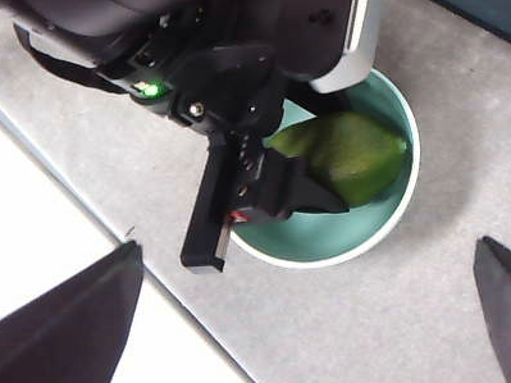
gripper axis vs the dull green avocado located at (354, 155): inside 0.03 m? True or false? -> false
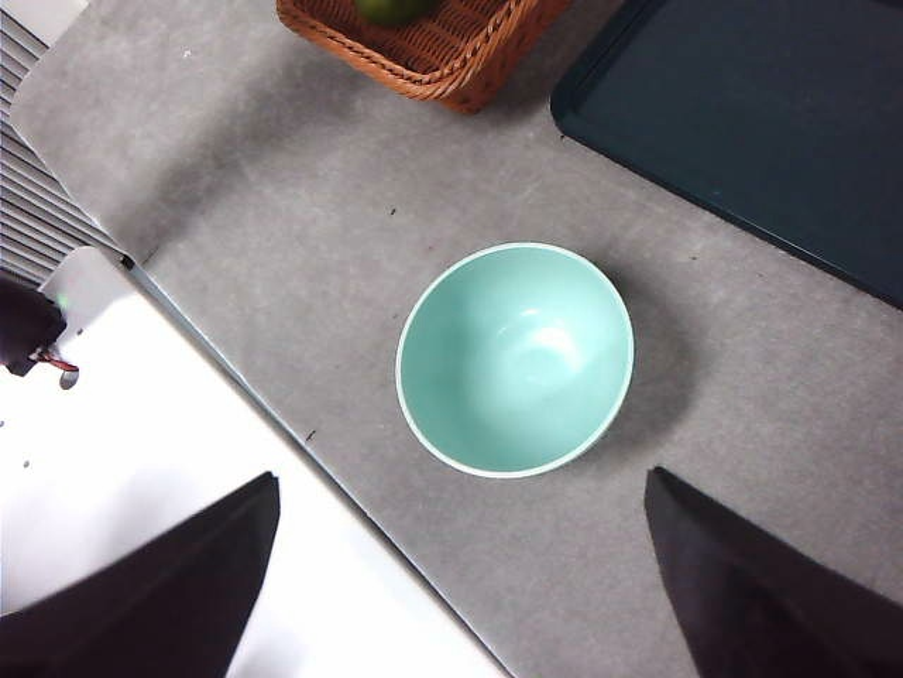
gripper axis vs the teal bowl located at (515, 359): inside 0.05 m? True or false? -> false
